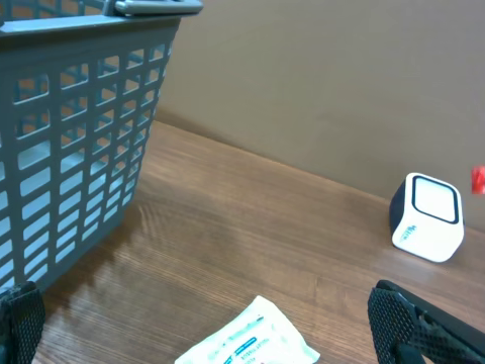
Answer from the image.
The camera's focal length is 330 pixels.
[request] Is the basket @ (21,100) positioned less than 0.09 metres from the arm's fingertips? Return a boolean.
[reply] false
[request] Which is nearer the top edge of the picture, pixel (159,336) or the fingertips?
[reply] the fingertips
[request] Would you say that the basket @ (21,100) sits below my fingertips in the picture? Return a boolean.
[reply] false
